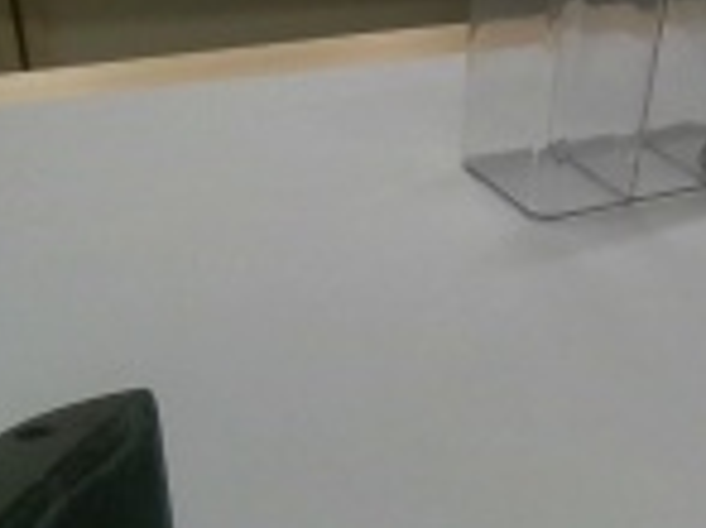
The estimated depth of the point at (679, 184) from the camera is 15.3 inches.
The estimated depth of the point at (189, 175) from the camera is 15.6 inches.
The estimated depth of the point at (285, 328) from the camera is 12.1 inches.
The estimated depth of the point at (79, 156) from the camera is 16.0 inches.
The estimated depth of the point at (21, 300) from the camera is 12.6 inches.
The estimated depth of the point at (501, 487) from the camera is 9.7 inches.
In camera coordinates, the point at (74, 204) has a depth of 14.7 inches.
